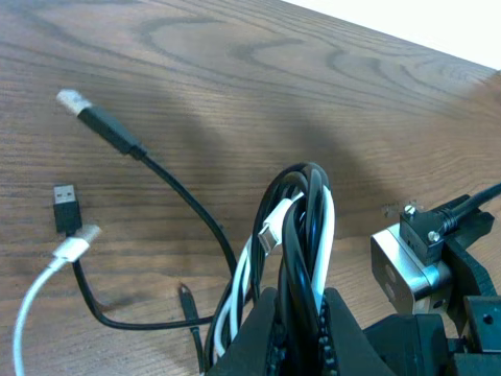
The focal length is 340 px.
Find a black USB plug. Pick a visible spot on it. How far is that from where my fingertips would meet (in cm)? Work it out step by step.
Where the fingertips would meet: at (298, 308), depth: about 9.5 cm
Black USB plug: at (66, 204), depth: about 24.2 cm
Forward = object depth - fingertip depth = 24.2 - 9.5 = 14.7 cm
Right of the fingertips: about -16.9 cm
Down from the fingertips: about -2.2 cm
Straight-line distance = sqrt(forward^2 + right^2 + down^2) = sqrt(14.7^2 + (-16.9)^2 + (-2.2)^2) = 22.5 cm
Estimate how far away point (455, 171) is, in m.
0.550
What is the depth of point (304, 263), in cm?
8.5
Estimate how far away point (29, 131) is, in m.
0.246
